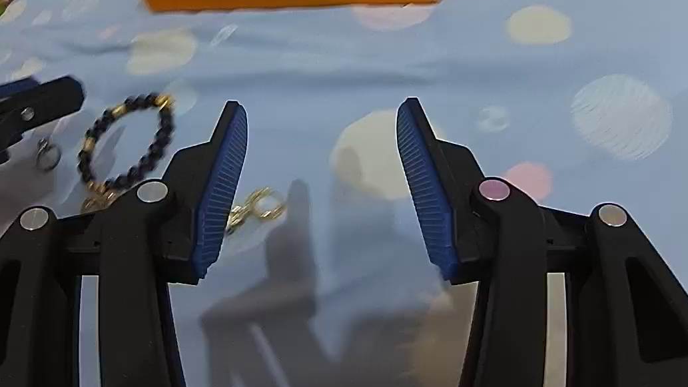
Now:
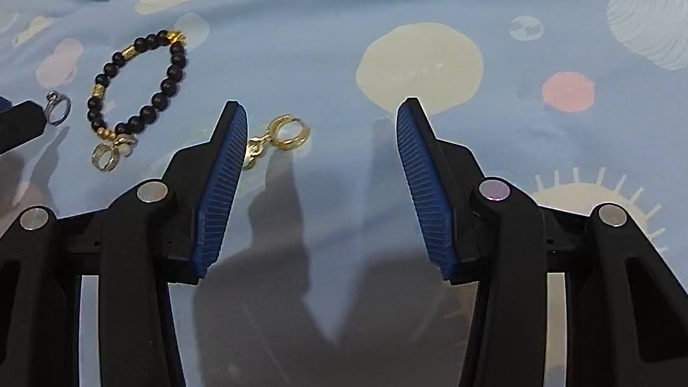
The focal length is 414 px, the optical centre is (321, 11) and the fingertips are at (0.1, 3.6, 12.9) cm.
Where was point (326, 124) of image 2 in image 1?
[302, 200]
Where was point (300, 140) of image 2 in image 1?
[277, 213]
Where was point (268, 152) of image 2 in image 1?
[247, 221]
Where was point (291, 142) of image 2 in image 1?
[269, 214]
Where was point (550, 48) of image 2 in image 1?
[514, 139]
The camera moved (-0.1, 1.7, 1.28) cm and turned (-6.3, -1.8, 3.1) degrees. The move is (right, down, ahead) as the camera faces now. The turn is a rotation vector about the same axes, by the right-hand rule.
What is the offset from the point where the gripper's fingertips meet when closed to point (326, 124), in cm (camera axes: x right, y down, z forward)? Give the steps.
Match in image 1: (302, 200)
Lens distortion: too large to triangulate
Estimated depth ≈ 14.7 cm
Right of the camera = (x − centre x) × depth ÷ focal length = (326 − 321) × 14.7 ÷ 414 = 0.2 cm
Down from the camera = (y − centre y) × depth ÷ focal length = (124 − 11) × 14.7 ÷ 414 = 4.0 cm
From the fingertips = (right, down, depth) − fingertips = (0.2, 4.0, 14.7) − (0.1, 3.6, 12.9) = (0.1, 0.4, 1.8) cm
If I closed now, would that point be between the fingertips? no
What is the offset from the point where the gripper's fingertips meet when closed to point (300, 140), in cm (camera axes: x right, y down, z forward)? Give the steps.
Match in image 1: (277, 213)
Lens distortion: too large to triangulate
Estimated depth ≈ 14.5 cm
Right of the camera ≈ -0.8 cm
Down from the camera ≈ 4.7 cm
From the fingertips = (right, down, depth) − fingertips = (-0.8, 4.7, 14.5) − (0.1, 3.6, 12.9) = (-0.9, 1.1, 1.6) cm
If I closed now, would that point be between the fingertips? maybe
